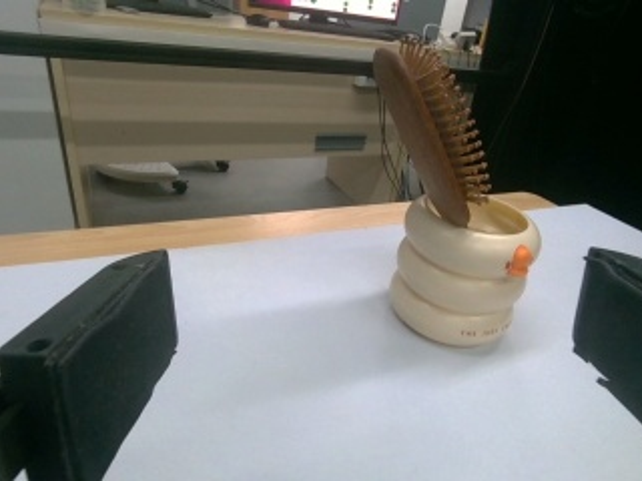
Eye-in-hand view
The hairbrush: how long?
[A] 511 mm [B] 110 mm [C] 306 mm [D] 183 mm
[B] 110 mm
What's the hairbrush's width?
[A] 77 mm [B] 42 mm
[B] 42 mm
